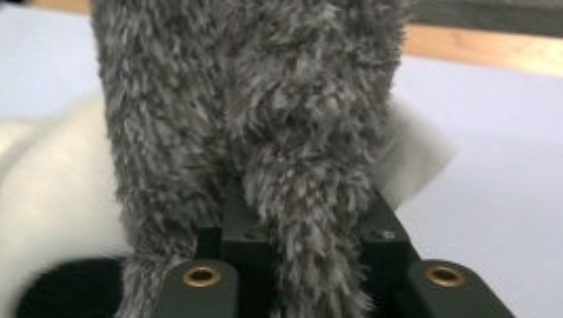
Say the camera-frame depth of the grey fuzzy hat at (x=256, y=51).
0.087 m.
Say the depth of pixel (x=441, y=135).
0.304 m.
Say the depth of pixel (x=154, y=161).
0.094 m.
